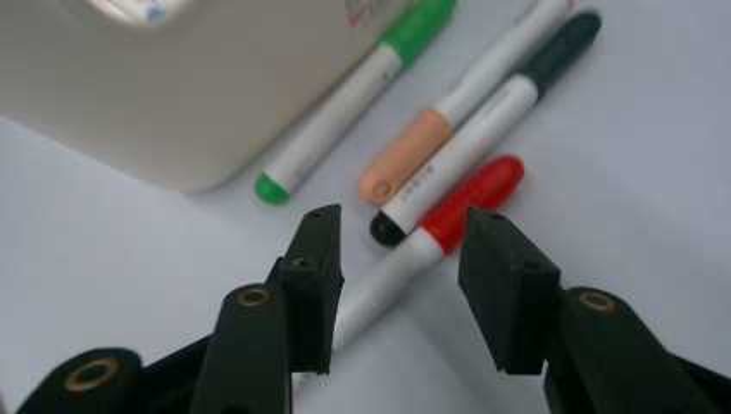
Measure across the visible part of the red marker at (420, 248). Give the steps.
Real size ≈ 1.4 cm
Edge pixels: (408, 236), (434, 262)
Size in the image = √((434 - 408)² + (262 - 236)²) = 37 px
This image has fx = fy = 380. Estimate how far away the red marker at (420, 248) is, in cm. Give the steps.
Distance = focal length · real size / size in the image = 380 · 1.4 / 37 = 14.4 cm
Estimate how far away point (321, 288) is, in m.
0.072
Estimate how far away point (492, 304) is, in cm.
8.1
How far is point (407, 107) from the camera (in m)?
0.176
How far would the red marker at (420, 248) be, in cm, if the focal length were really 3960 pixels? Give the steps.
Distance = focal length · real size / size in the image = 3960 · 1.4 / 37 = 149.8 cm
